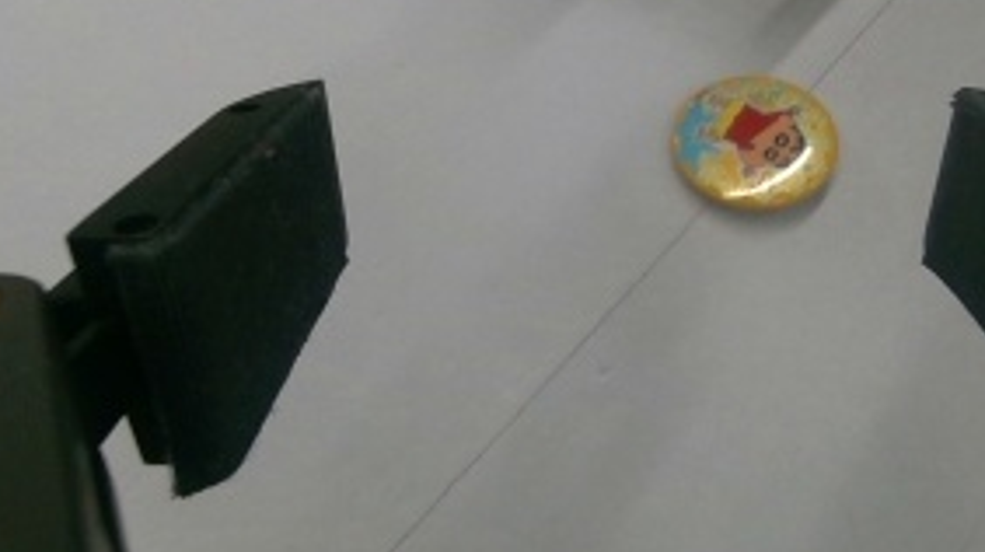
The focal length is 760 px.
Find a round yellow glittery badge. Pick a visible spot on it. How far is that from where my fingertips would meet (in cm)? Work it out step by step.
Where the fingertips would meet: at (620, 166), depth ≈ 10.8 cm
Round yellow glittery badge: at (752, 141), depth ≈ 20.1 cm
Forward = object depth - fingertip depth = 20.1 - 10.8 = 9.3 cm
Right of the fingertips ≈ 3.9 cm
Down from the fingertips ≈ -1.1 cm
Straight-line distance = √(forward² + right² + down²) = √(9.3² + 3.9² + (-1.1)²) = 10.1 cm
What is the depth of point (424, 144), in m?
0.208
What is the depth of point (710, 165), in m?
0.199
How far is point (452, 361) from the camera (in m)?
0.179
